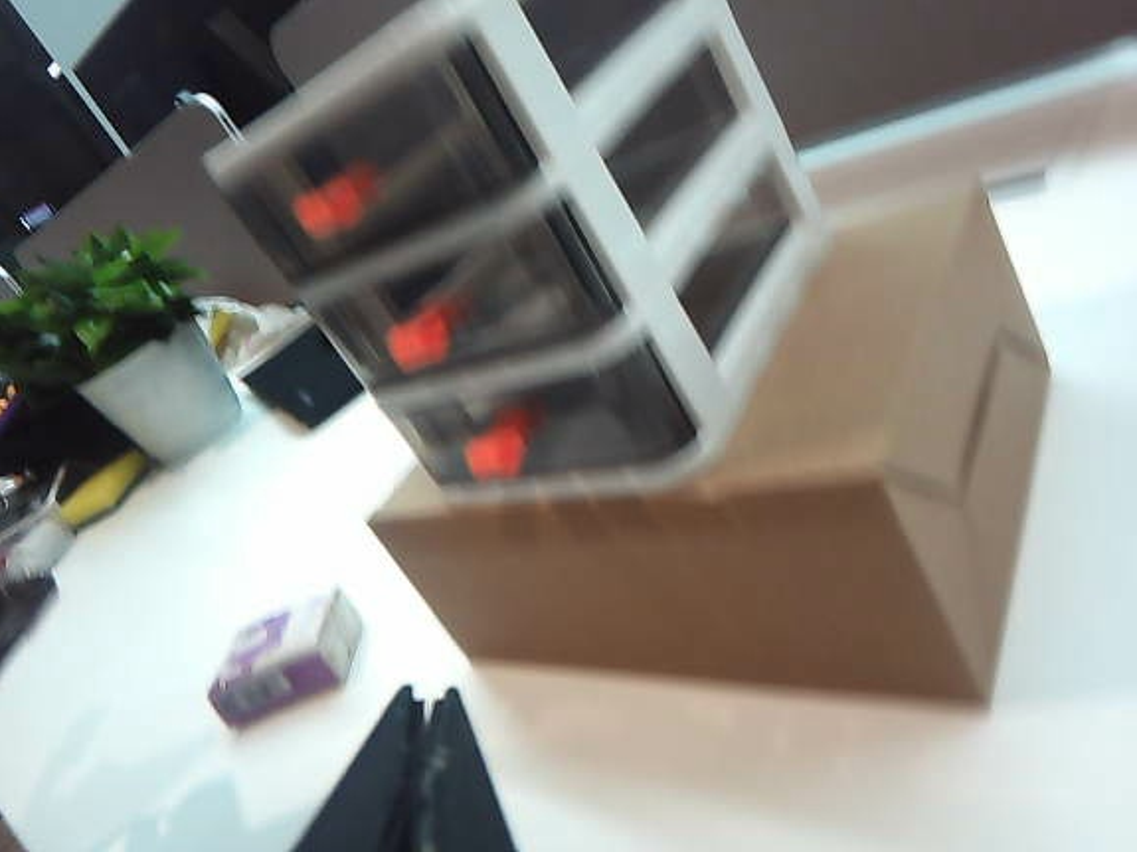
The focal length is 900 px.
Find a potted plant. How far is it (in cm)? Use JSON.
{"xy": [101, 327], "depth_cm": 95.0}
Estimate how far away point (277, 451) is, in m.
0.898
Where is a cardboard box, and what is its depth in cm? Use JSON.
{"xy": [841, 554], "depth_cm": 27.0}
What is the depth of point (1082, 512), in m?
0.318
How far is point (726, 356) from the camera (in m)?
0.318
